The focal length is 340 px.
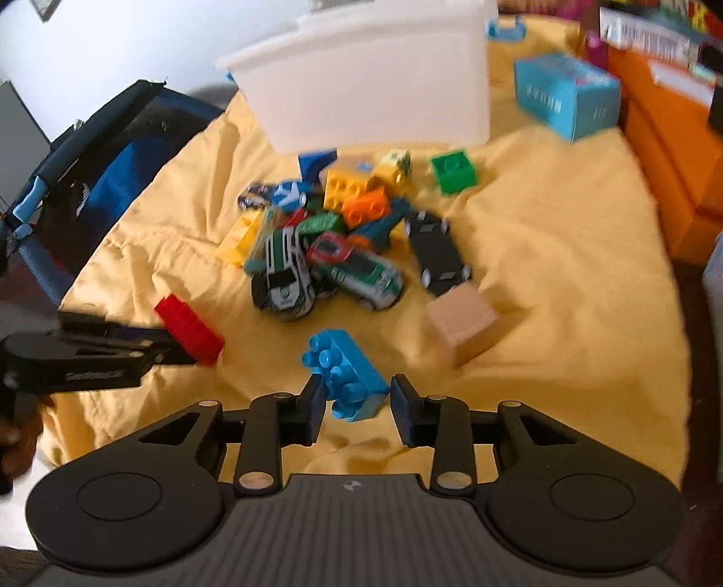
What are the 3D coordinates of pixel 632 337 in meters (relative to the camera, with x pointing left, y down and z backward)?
(-0.154, 0.018, -0.143)

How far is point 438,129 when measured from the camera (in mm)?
275

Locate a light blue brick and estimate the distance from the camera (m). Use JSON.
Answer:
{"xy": [346, 375], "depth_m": 0.139}

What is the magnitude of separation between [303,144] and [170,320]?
238 mm

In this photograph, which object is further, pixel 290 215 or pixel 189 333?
pixel 290 215

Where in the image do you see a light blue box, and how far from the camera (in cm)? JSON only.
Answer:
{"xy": [565, 95], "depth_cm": 23.4}

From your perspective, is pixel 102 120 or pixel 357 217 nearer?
pixel 357 217

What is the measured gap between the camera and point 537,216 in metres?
0.213

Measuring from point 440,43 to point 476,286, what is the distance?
19.2 cm

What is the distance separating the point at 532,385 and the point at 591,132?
0.288 meters

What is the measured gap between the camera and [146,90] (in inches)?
22.31

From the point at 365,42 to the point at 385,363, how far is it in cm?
24.7

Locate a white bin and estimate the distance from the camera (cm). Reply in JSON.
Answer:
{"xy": [371, 81], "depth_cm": 24.8}

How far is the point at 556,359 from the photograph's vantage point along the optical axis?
6.12 inches

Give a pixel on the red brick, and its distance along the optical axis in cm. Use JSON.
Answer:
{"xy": [190, 328], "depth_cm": 21.0}

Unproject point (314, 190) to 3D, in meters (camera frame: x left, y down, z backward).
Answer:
(0.040, -0.103, -0.290)

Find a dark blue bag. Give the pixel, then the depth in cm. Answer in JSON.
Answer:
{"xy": [100, 158], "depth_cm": 52.6}

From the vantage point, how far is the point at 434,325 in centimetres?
16.8

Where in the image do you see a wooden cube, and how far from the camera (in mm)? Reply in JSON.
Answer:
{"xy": [463, 323], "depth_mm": 163}

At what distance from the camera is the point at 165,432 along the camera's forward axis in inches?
2.84

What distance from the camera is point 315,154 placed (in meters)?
0.287

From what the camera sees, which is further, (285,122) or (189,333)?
(285,122)

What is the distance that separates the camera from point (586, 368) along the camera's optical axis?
145mm
